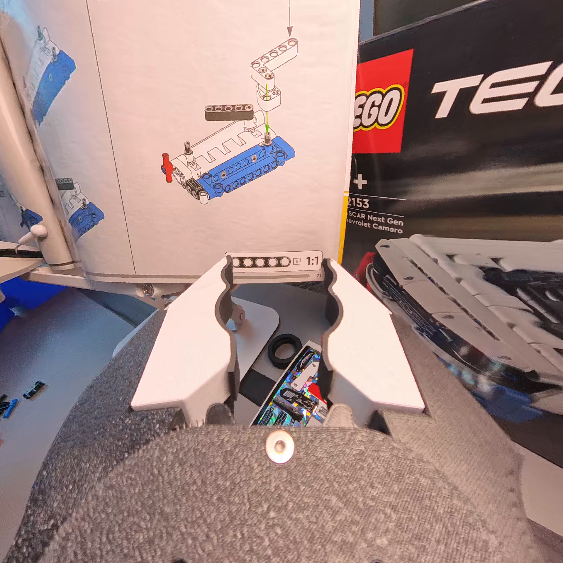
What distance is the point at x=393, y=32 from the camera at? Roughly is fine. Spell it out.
Ten centimetres.
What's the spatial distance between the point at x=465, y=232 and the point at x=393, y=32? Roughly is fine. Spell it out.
Nine centimetres.
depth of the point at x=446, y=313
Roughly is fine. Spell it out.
Fifteen centimetres.
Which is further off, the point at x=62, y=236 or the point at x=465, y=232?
The point at x=62, y=236.
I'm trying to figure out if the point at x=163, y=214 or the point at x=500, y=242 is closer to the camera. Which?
The point at x=500, y=242.
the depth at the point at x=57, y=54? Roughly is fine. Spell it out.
Thirteen centimetres.
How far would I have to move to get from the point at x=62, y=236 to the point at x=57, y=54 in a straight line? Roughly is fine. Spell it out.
Thirteen centimetres.
